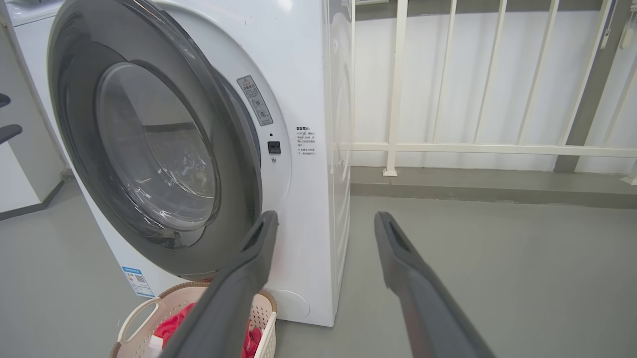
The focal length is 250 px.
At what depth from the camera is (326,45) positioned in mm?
348

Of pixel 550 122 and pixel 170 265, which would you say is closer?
pixel 170 265

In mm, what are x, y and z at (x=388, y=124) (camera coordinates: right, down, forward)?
(387, -409, 1323)

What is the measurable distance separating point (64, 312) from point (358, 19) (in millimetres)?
1608

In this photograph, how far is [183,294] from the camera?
59.9 centimetres

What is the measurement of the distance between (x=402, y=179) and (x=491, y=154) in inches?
21.44

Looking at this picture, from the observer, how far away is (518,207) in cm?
111.5

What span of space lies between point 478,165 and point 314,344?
133.1 cm

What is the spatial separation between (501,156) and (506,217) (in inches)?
18.60

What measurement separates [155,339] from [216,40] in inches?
23.10

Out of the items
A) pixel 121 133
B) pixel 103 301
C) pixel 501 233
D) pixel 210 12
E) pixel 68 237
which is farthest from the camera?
pixel 68 237

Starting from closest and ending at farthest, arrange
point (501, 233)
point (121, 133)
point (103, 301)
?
point (121, 133) → point (103, 301) → point (501, 233)

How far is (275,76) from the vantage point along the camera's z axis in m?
0.369

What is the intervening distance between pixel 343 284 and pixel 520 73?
4.341 ft

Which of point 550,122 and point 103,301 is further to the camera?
point 550,122

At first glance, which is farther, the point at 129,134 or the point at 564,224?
the point at 564,224

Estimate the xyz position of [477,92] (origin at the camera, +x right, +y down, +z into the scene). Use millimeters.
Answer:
(810, -541, 1210)

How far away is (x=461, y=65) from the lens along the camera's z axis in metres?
1.180

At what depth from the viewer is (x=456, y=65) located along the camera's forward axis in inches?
46.63

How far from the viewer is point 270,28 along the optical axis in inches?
13.47

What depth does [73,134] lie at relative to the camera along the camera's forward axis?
0.468 metres

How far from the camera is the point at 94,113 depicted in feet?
1.498

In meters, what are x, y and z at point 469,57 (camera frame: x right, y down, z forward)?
(0.739, -0.688, 1.159)
